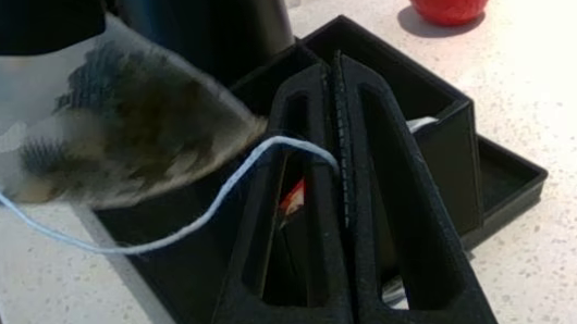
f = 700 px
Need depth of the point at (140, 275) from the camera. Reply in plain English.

Maybe 470mm.

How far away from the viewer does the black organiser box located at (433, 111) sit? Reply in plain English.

Roughly 400mm.

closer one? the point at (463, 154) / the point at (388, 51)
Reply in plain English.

It's the point at (463, 154).

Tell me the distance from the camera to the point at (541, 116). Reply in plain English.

Depth: 521mm.

